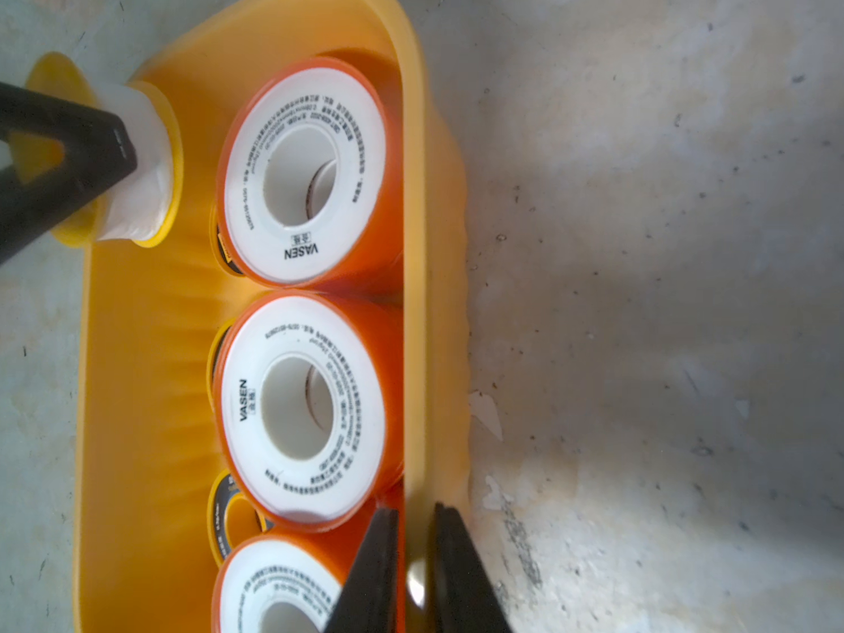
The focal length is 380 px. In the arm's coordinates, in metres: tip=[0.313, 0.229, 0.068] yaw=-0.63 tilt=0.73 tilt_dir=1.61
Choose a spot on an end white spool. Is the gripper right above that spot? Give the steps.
End white spool: at (305, 171)
Spot straight below the gripper: (476, 468)
Offset right in the picture ≈ -0.044 m
Offset up in the picture ≈ 0.099 m
Picture right, in the arm's axes = (cos(yaw), sin(yaw)) = (cos(-0.63), sin(-0.63)) = (0.808, -0.589)
Picture up, in the arm's axes = (-sin(yaw), cos(yaw)) = (0.589, 0.808)
Move = offset right · picture right + offset up · picture up = -0.044 · (0.808, -0.589) + 0.099 · (0.589, 0.808) = (0.023, 0.106) m
Target = tip + move = (0.313, 0.229) + (0.023, 0.106) = (0.336, 0.335) m
Length of the move = √(0.023² + 0.106²) = 0.108 m
Lined up (within 0.02 m)? 0.108 ≥ 0.02, so no
